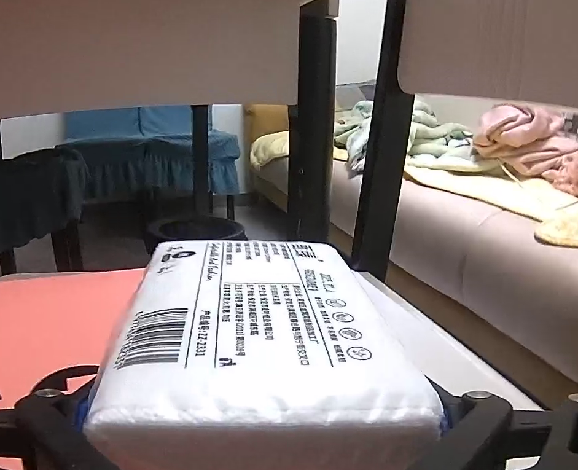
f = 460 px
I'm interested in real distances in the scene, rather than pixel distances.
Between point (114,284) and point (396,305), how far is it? 22.5 cm.
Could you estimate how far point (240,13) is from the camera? 47.8 cm.
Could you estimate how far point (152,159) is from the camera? 169.5 cm.
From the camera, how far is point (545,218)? 71.0 cm.
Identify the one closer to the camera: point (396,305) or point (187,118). Point (396,305).
